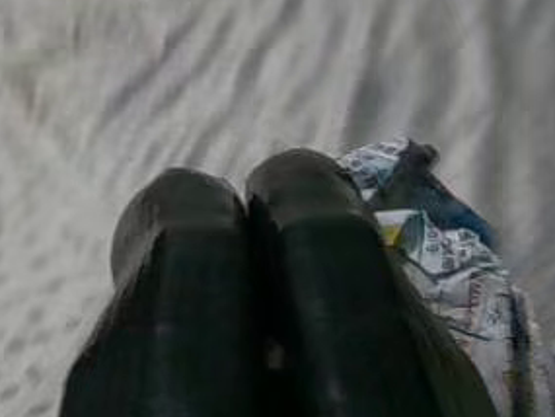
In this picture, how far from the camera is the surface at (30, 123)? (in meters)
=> about 0.460m
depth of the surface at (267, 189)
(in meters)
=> about 0.095m
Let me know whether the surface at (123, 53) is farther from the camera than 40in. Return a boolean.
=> false
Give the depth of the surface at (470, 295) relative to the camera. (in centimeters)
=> about 11.5cm
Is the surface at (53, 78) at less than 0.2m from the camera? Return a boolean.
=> false
